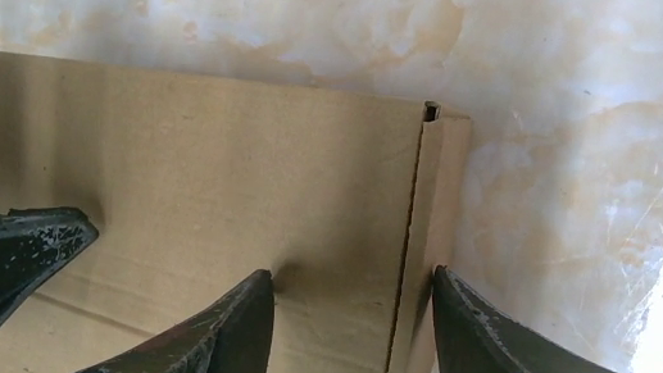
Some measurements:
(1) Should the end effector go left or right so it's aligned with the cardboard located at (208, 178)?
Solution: left
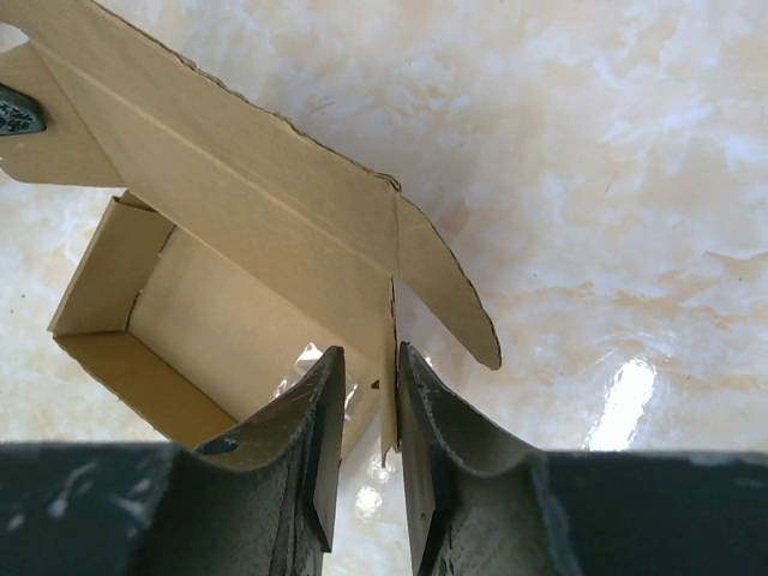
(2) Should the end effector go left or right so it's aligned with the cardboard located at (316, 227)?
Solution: left
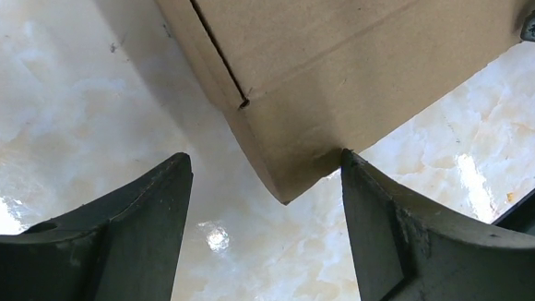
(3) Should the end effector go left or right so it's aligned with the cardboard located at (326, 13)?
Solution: right
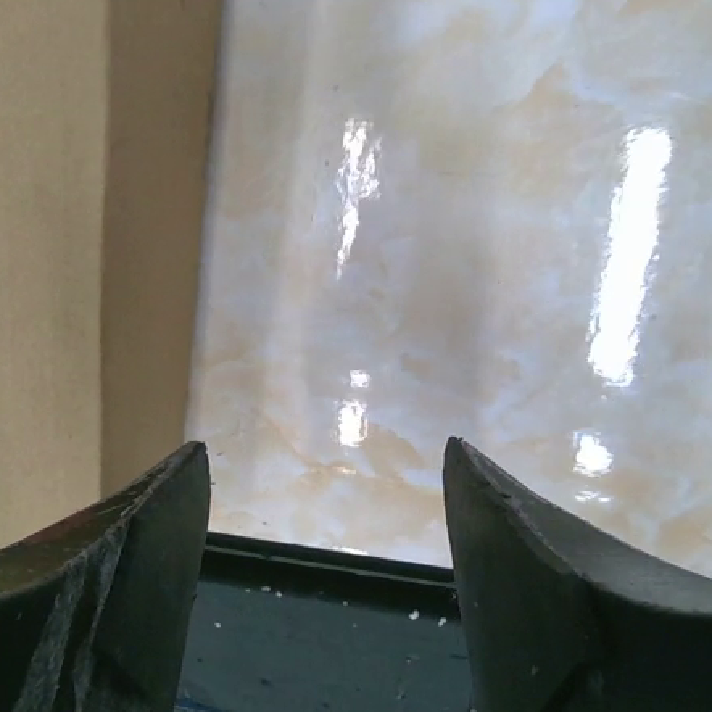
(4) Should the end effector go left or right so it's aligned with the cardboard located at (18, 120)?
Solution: left
